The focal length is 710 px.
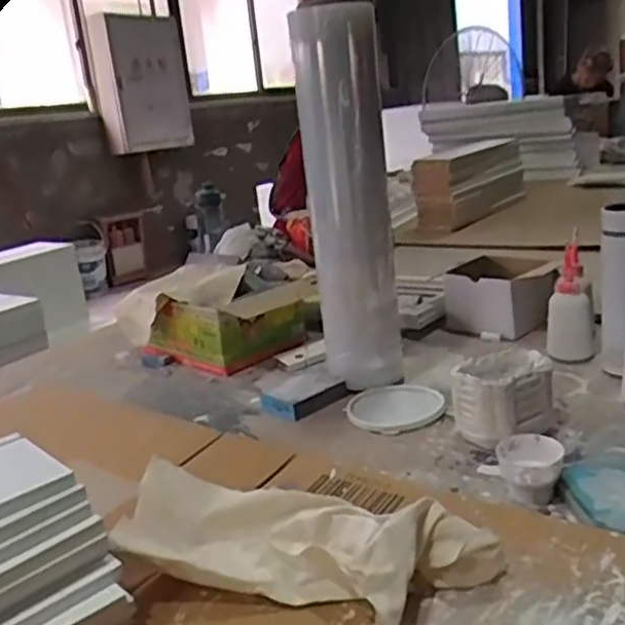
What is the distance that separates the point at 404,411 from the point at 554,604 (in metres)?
0.399

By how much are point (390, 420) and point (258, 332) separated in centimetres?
31.4

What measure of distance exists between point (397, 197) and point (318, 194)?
3.850ft

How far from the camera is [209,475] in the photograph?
32.97 inches

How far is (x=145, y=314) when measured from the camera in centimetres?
114.7

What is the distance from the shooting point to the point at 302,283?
1238mm

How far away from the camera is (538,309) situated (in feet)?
3.804

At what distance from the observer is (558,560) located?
0.595m

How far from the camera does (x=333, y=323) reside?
3.298 feet

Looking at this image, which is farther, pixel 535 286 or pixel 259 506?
pixel 535 286

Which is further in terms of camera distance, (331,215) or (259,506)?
(331,215)

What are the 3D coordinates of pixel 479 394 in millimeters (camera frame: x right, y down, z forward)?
(184, 90, 782)

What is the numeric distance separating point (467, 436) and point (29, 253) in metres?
2.072

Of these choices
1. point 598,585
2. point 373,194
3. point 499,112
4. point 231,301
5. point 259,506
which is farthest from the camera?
point 499,112

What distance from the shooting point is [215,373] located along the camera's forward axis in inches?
43.81

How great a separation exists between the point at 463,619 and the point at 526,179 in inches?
91.64

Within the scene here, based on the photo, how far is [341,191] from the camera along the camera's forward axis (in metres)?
0.912

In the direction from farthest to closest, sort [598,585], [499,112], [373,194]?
[499,112] → [373,194] → [598,585]

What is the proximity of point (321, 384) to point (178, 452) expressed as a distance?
0.226m

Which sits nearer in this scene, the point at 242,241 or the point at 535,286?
the point at 535,286

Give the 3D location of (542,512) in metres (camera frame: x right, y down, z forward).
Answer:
(0.220, 0.192, 0.681)

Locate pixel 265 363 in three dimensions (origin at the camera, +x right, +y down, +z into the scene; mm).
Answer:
(-75, 82, 1145)

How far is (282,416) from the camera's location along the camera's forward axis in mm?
936
